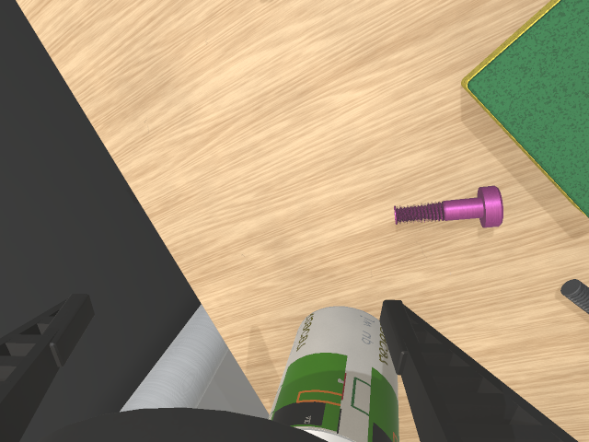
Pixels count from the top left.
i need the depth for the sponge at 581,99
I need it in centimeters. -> 17.7 centimetres, roughly.
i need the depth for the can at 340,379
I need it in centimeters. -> 21.0 centimetres, roughly.
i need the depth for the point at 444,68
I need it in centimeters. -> 20.5 centimetres, roughly.
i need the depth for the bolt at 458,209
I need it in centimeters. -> 21.5 centimetres, roughly.
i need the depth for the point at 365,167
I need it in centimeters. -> 23.4 centimetres, roughly.
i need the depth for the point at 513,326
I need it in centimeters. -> 25.3 centimetres, roughly.
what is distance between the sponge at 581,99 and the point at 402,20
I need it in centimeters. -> Best guess: 9.0 centimetres.
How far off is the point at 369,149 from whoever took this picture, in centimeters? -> The camera is 23.0 centimetres from the point at 369,149.
